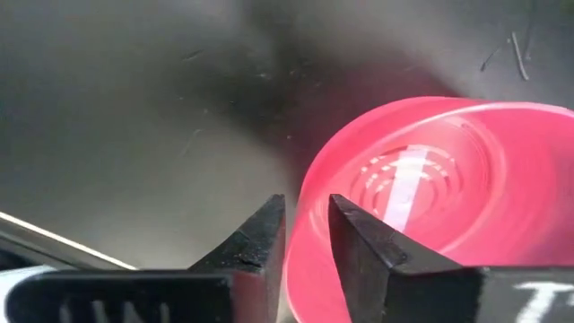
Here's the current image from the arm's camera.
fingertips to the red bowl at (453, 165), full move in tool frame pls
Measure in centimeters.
6.0 right; 1.1 up; 1.9 forward

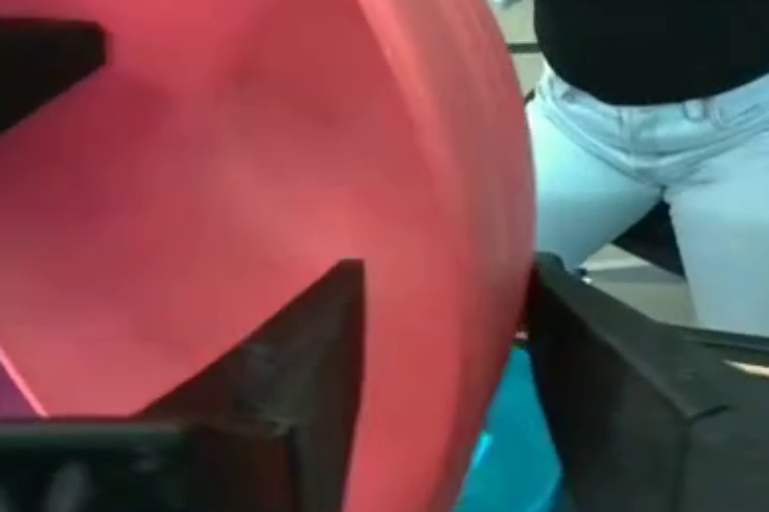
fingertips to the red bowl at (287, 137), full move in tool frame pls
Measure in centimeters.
3.4 left; 1.1 up; 5.0 forward

